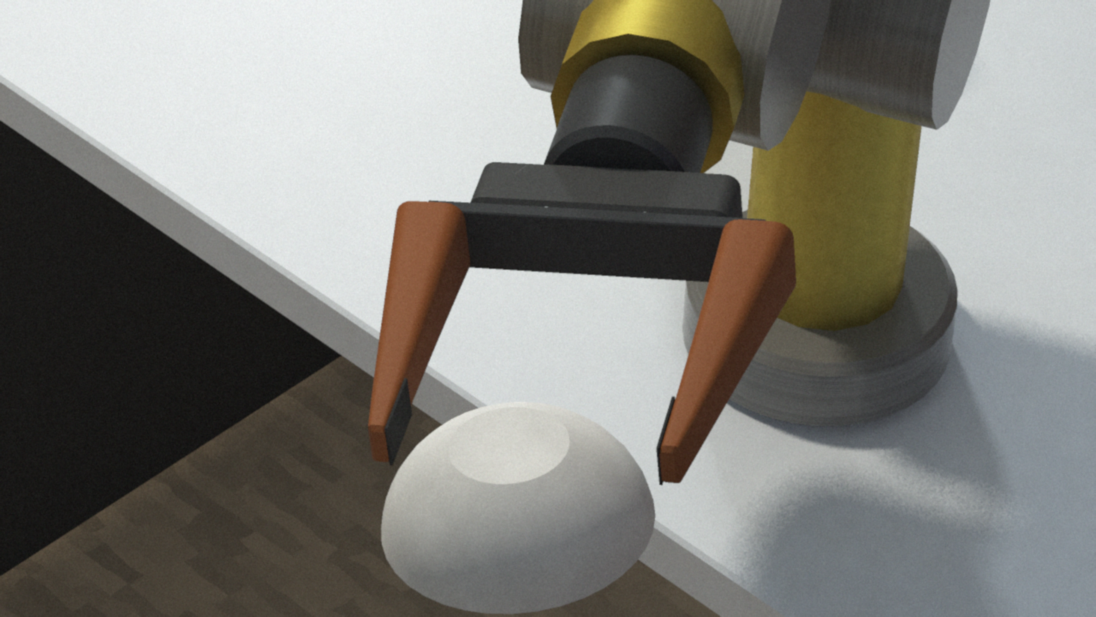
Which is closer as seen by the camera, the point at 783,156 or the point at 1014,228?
the point at 783,156

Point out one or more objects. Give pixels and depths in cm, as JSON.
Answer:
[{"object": "bowl", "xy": [516, 510], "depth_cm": 116.1}]

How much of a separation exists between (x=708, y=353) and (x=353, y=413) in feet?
4.732

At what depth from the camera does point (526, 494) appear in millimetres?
1163

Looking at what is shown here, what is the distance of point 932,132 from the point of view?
5.609 feet

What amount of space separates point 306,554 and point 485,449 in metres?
1.376

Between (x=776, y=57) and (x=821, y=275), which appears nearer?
(x=776, y=57)

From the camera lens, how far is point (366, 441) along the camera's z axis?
2625mm

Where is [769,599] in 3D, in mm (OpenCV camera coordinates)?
(86, 113, 1487)

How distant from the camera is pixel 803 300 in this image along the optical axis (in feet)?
5.068

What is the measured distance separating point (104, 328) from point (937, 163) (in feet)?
2.974

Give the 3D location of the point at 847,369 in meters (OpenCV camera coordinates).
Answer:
(0.120, 0.025, 1.539)

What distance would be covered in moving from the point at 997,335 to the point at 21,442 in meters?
1.010

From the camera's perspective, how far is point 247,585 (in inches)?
99.14

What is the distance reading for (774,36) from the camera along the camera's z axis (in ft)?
4.437

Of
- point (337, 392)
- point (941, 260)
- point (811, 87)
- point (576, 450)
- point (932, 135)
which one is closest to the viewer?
point (576, 450)

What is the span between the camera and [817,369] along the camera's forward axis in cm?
153.9

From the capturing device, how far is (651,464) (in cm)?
154.2
